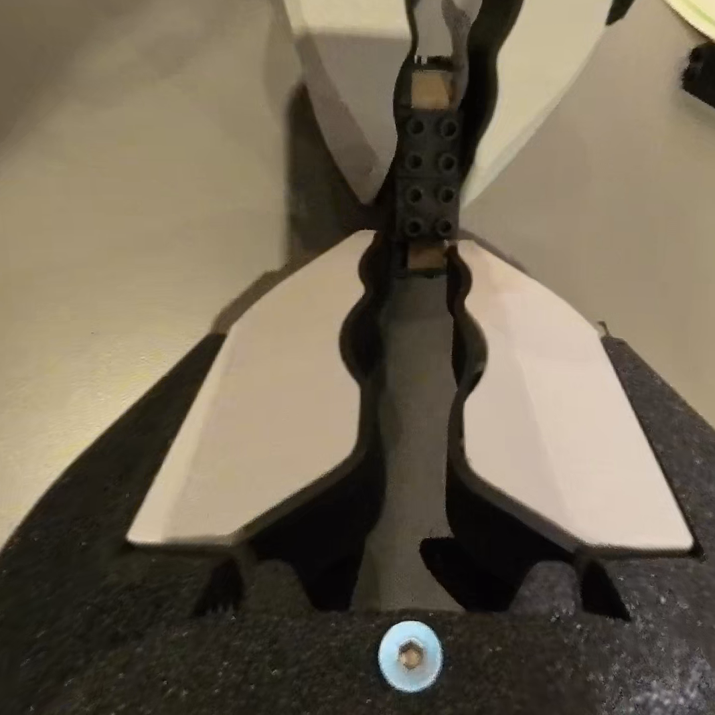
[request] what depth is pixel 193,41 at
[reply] ~143 millimetres
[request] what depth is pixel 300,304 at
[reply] ~103 millimetres
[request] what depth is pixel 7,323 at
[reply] ~143 millimetres
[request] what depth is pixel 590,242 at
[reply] ~166 millimetres
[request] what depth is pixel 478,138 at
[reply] ~117 millimetres
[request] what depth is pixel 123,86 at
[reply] ~141 millimetres
